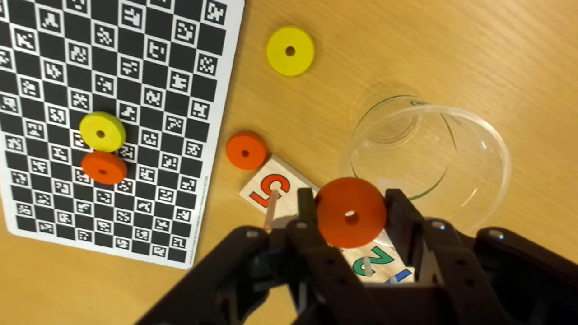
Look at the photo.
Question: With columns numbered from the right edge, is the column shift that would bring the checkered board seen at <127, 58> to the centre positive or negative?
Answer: negative

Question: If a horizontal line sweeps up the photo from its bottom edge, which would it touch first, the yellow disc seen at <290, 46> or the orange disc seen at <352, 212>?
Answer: the orange disc

